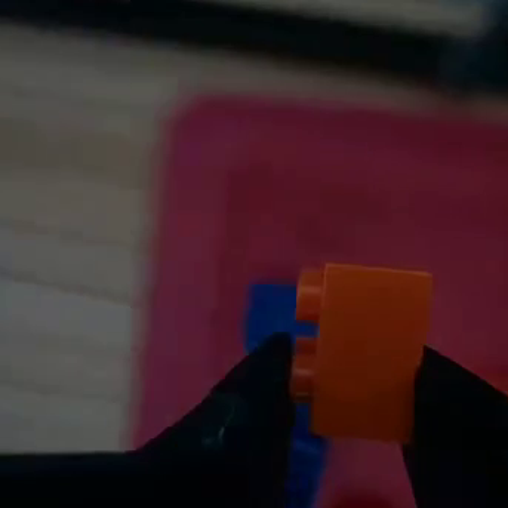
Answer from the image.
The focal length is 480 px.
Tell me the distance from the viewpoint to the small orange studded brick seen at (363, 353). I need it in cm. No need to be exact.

Approx. 9 cm.

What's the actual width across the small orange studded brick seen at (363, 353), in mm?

Approx. 20 mm.

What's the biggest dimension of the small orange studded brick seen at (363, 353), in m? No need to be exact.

Approx. 0.03 m.

